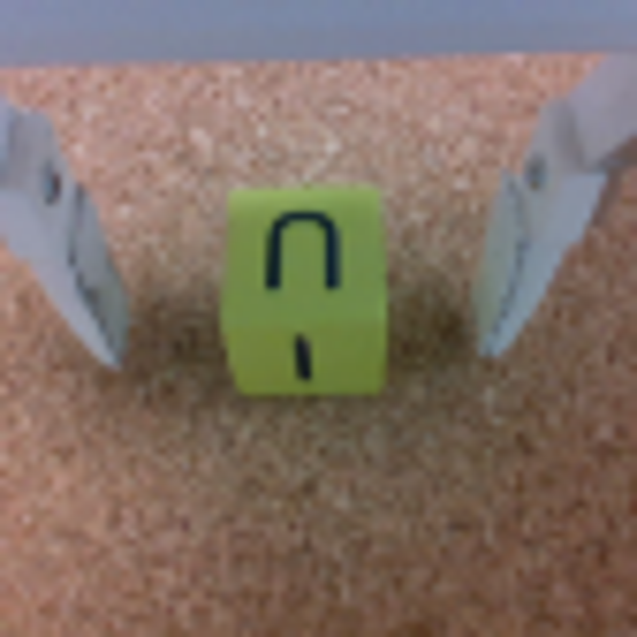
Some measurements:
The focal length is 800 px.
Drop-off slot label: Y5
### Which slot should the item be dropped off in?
It should be dropped off in slot Y5.

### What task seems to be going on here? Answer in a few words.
Picking up a yellow-green cube

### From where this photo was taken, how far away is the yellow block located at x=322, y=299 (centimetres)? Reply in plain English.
Approximately 16.3 cm.

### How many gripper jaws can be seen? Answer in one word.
Two

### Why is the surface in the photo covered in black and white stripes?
The surface isn't striped; it is speckled brown, like cork.

